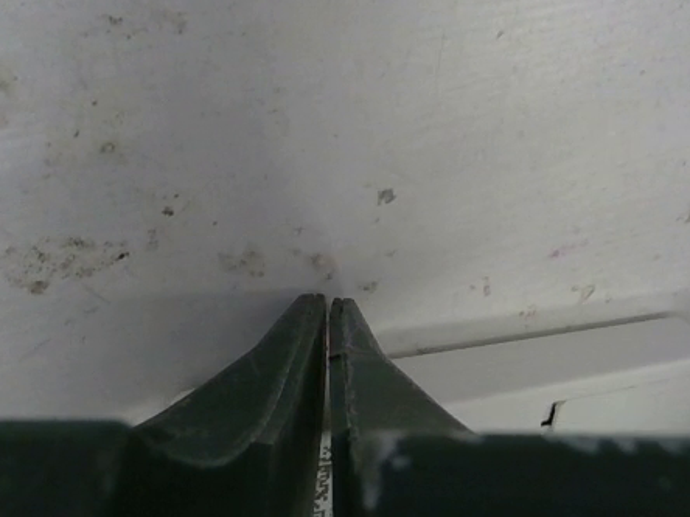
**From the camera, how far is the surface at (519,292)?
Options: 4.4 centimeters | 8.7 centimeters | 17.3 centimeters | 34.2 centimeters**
17.3 centimeters

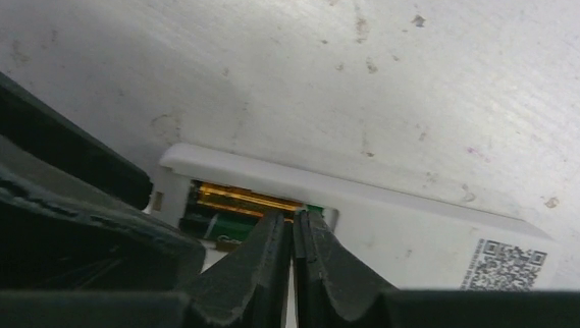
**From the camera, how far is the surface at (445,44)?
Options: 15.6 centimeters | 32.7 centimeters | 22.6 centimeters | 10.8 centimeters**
15.6 centimeters

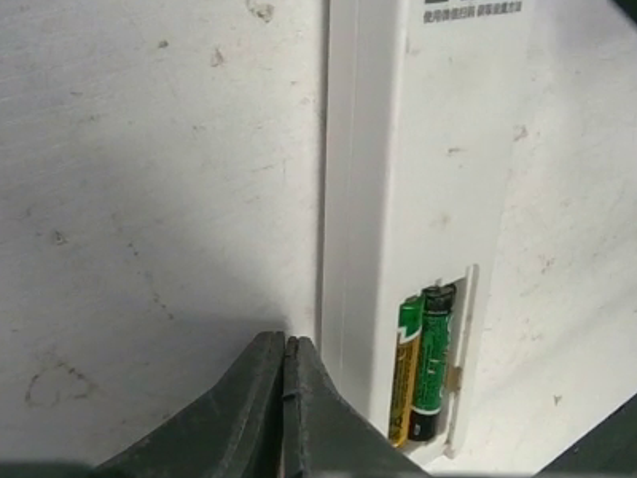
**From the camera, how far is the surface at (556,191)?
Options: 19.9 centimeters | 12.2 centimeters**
19.9 centimeters

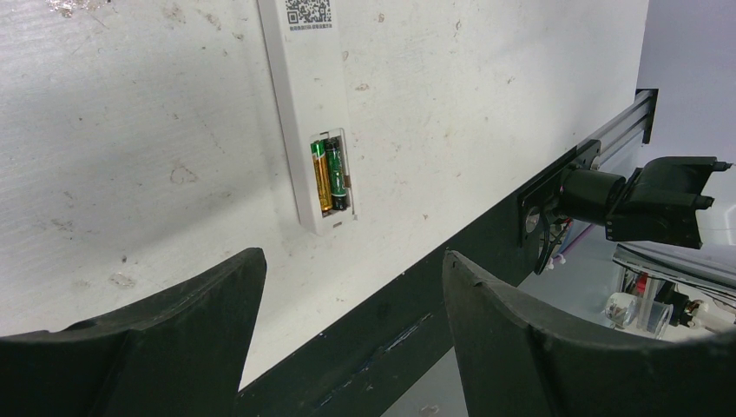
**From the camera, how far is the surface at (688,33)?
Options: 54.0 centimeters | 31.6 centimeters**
54.0 centimeters

